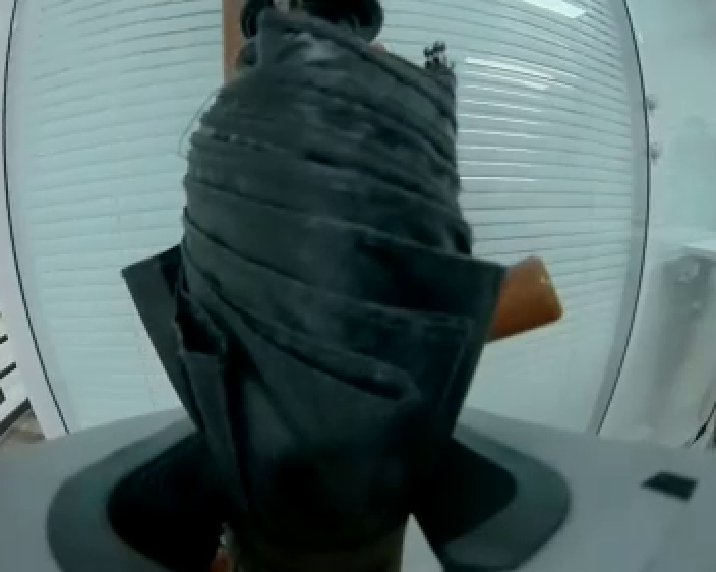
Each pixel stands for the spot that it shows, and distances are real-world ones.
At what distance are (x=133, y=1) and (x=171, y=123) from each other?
0.613 ft

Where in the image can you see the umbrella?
(318, 397)

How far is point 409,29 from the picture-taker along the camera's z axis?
1.060 ft

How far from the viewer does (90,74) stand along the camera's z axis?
9.29 inches

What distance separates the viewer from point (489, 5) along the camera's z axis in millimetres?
333

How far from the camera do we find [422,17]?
1.054ft

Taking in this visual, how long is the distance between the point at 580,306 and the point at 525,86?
0.381 m

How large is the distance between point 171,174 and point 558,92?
0.572 meters

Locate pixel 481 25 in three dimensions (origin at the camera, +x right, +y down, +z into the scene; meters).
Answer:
(0.190, -0.359, 0.340)

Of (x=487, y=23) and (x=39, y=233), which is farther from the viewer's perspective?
(x=487, y=23)

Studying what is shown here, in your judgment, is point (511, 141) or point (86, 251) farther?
point (511, 141)

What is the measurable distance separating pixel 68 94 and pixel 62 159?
0.087 meters

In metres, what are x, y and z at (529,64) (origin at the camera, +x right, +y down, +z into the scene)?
(0.271, -0.319, 0.371)

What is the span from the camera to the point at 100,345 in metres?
0.331

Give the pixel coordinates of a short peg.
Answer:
[535, 298]

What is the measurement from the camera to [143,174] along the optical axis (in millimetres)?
294

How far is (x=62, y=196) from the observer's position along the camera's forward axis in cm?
26.8

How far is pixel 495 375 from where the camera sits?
19.81 inches

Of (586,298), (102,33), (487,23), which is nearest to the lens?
(102,33)
